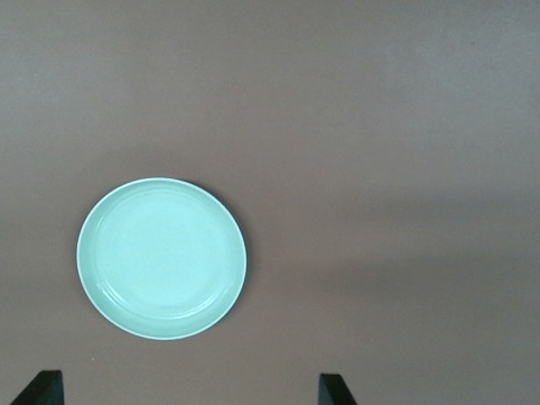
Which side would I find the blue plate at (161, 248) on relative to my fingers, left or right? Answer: Left.
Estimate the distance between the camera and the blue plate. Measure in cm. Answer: 52.6 centimetres.
